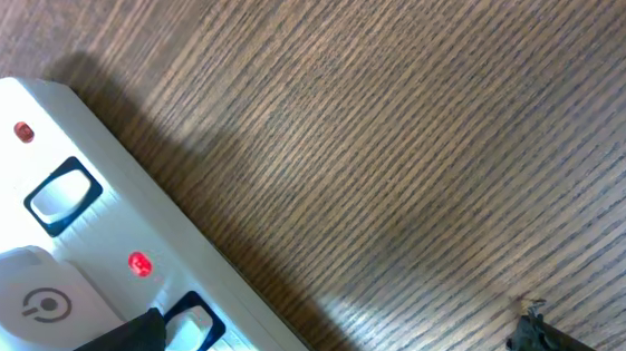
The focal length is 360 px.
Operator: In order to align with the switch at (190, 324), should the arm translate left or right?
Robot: Pretty sure it's left.
